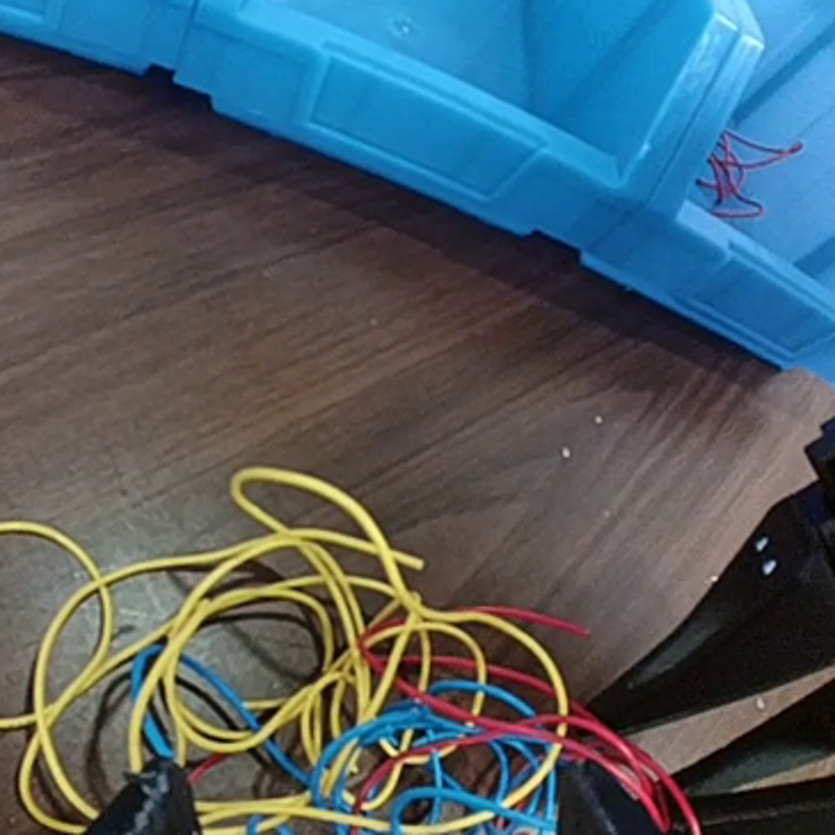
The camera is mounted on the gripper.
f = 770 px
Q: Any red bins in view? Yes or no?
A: no
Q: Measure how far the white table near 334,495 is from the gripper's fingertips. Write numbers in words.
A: not in the image
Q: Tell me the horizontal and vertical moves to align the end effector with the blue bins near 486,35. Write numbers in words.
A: right five centimetres; up eleven centimetres
